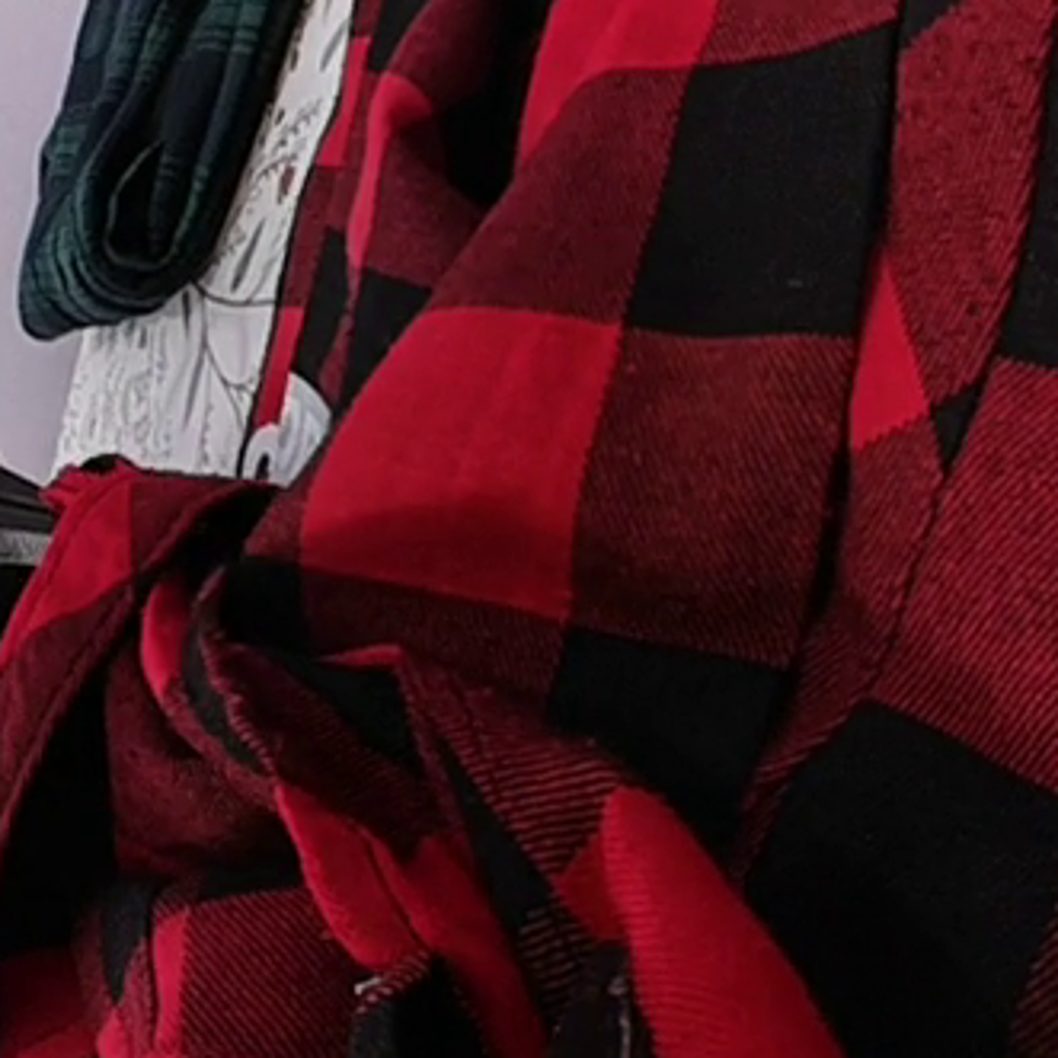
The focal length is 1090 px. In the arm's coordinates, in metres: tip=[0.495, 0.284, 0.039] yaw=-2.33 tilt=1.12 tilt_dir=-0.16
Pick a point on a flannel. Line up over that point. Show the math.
Flannel: pixel (823, 676)
Where the gripper would land: (770, 964)
Offset right in the image ≈ 0.008 m
Offset up in the image ≈ 0.030 m
Image right, in the arm's axes = (cos(yaw), sin(yaw)) = (cos(-2.33), sin(-2.33)) = (-0.688, -0.725)
Image up, in the arm's axes = (-sin(yaw), cos(yaw)) = (0.725, -0.688)
Move = offset right * image right + offset up * image up = 0.008 * (-0.688, -0.725) + 0.030 * (0.725, -0.688) = (0.016, -0.026) m
New position = tip + move = (0.495, 0.284) + (0.016, -0.026) = (0.511, 0.258) m
Distance to move = sqrt(0.016^2 + (-0.026)^2) = 0.031 m
Lined up to begin with (within 0.02 m)? 0.031 >= 0.02, so no
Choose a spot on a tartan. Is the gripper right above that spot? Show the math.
Tartan: pixel (177, 52)
Where the gripper would land: (770, 964)
Offset right in the image ≈ -0.290 m
Offset up in the image ≈ 0.323 m
Image right, in the arm's axes = (cos(yaw), sin(yaw)) = (cos(-2.33), sin(-2.33)) = (-0.688, -0.725)
Image up, in the arm's axes = (-sin(yaw), cos(yaw)) = (0.725, -0.688)
Move = offset right * image right + offset up * image up = -0.290 * (-0.688, -0.725) + 0.323 * (0.725, -0.688) = (0.434, -0.012) m
New position = tip + move = (0.495, 0.284) + (0.434, -0.012) = (0.929, 0.272) m
Distance to move = sqrt(0.434^2 + (-0.012)^2) = 0.434 m
Lined up (within 0.02 m)? 0.434 >= 0.02, so no
